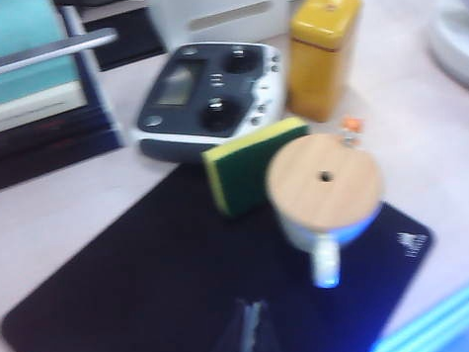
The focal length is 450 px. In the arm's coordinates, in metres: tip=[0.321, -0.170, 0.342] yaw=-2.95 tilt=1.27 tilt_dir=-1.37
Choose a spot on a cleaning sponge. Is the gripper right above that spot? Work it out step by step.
Cleaning sponge: at (252, 164)
Where the gripper would land: below the picture
Offset right in the picture ≈ -0.038 m
Offset up in the picture ≈ 0.242 m
Picture right, in the arm's axes = (cos(yaw), sin(yaw)) = (cos(-2.95), sin(-2.95)) = (-0.982, -0.190)
Picture up, in the arm's axes = (-sin(yaw), cos(yaw)) = (0.190, -0.982)
Move = offset right × picture right + offset up × picture up = -0.038 × (-0.982, -0.190) + 0.242 × (0.190, -0.982) = (0.083, -0.230) m
Target = tip + move = (0.321, -0.170) + (0.083, -0.230) = (0.404, -0.400) m
Distance to move = √(0.083² + (-0.230)²) = 0.245 m
Lined up (within 0.02 m)? 0.245 ≥ 0.02, so no
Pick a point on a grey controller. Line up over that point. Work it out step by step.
Grey controller: at (212, 95)
Where the gripper would land: below the picture
Offset right in the picture ≈ -0.090 m
Offset up in the picture ≈ 0.337 m
Picture right, in the arm's axes = (cos(yaw), sin(yaw)) = (cos(-2.95), sin(-2.95)) = (-0.982, -0.190)
Picture up, in the arm's axes = (-sin(yaw), cos(yaw)) = (0.190, -0.982)
Move = offset right × picture right + offset up × picture up = -0.090 × (-0.982, -0.190) + 0.337 × (0.190, -0.982) = (0.152, -0.314) m
Target = tip + move = (0.321, -0.170) + (0.152, -0.314) = (0.473, -0.484) m
Distance to move = √(0.152² + (-0.314)²) = 0.349 m
Lined up already (within 0.02 m)? 0.349 ≥ 0.02, so no
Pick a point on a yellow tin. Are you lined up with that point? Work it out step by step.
Yellow tin: at (323, 51)
Where the gripper would land: below the picture
Offset right in the picture ≈ 0.031 m
Offset up in the picture ≈ 0.350 m
Picture right, in the arm's axes = (cos(yaw), sin(yaw)) = (cos(-2.95), sin(-2.95)) = (-0.982, -0.190)
Picture up, in the arm's axes = (-sin(yaw), cos(yaw)) = (0.190, -0.982)
Move = offset right × picture right + offset up × picture up = 0.031 × (-0.982, -0.190) + 0.350 × (0.190, -0.982) = (0.036, -0.350) m
Target = tip + move = (0.321, -0.170) + (0.036, -0.350) = (0.357, -0.520) m
Distance to move = √(0.036² + (-0.350)²) = 0.352 m
Lined up (within 0.02 m)? 0.352 ≥ 0.02, so no
